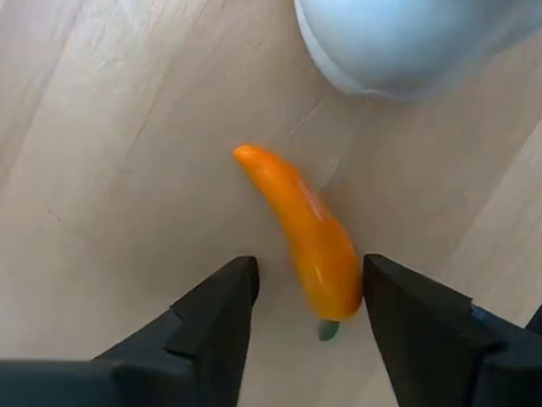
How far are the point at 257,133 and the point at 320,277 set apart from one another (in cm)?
3.8

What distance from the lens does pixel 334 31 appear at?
0.06 m

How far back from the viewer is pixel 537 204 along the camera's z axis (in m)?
0.12

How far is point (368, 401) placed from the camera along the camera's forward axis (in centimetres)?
12.9

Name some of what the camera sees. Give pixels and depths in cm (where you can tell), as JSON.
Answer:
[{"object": "slim orange pepper", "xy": [299, 232], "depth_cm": 9.7}, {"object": "white garlic bulb", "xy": [411, 29]}]

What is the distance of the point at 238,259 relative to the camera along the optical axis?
0.10 metres

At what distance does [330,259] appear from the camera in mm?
99

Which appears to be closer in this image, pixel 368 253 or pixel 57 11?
pixel 57 11

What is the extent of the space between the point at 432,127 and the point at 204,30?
6.1 cm

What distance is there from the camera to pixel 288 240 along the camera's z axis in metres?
0.10

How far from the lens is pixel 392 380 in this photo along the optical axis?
0.288 ft

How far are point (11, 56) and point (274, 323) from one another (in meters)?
0.09

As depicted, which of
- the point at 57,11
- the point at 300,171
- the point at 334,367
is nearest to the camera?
the point at 57,11

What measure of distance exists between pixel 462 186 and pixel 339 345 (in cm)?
5.8

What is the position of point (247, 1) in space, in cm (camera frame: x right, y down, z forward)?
(-0.5, -4.3, 8.6)

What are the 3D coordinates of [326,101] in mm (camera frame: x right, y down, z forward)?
(13, -24, 96)

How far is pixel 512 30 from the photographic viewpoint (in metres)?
0.06

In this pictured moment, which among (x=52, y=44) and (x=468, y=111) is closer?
(x=52, y=44)
